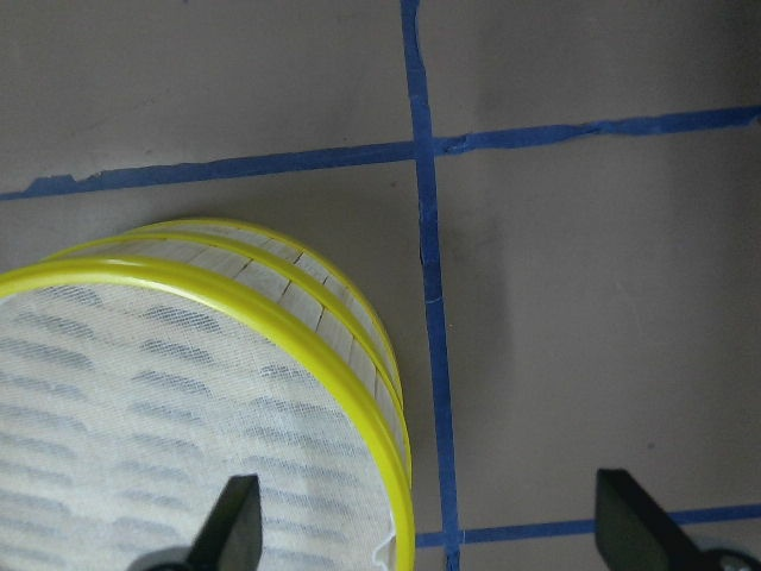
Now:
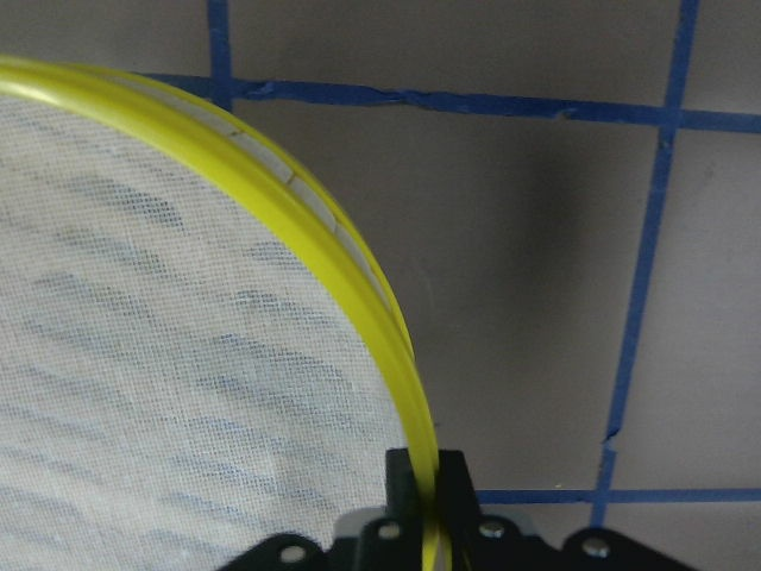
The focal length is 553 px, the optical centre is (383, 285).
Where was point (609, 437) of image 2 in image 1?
out of view
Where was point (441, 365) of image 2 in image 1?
[653, 383]
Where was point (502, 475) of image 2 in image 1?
[723, 486]
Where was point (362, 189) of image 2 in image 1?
[562, 222]
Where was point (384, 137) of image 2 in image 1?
[580, 169]
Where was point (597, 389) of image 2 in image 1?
out of view
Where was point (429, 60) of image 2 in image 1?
[619, 89]
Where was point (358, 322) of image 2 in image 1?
moved
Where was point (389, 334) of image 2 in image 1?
moved
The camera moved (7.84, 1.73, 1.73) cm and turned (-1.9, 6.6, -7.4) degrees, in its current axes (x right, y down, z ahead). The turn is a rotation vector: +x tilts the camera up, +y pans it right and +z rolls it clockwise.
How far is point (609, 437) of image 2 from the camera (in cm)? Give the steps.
Match in image 1: out of view, so can't triangulate
Depth by eye ≈ 34.8 cm
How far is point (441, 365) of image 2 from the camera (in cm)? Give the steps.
Match in image 1: (653, 383)
Lens distortion: small
Corrected for the turn = (653, 383) rotated by (1.9, -6.6, 7.4) degrees = (564, 388)
Disparity in x = 564 − 441 = 123 px
Pixels from centre = 564 − 383 = 181 px
Depth = (focal length × move right − pixels from centre × move ahead) / disparity = (553 × 7.84 − 181 × 1.73) / 123 = (4335.52 − 313.13) / 123 = 4022.39 / 123 = 32.7 cm
